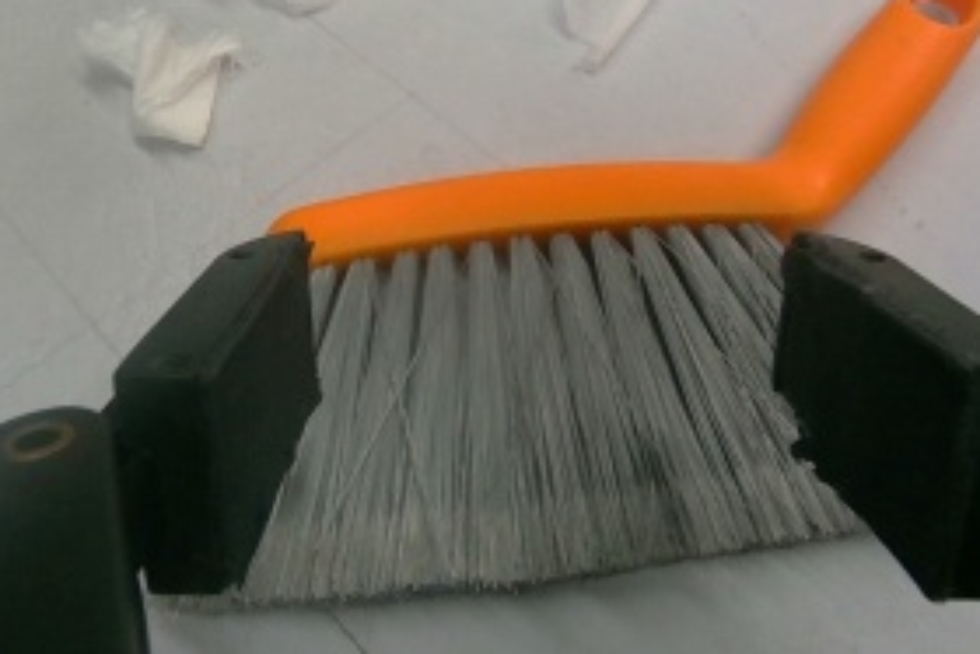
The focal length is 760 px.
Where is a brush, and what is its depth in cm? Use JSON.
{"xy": [547, 442], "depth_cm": 12.3}
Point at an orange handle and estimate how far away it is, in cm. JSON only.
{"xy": [785, 190], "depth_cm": 16.4}
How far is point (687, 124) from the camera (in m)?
0.191
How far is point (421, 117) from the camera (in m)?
0.190
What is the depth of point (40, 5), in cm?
21.0
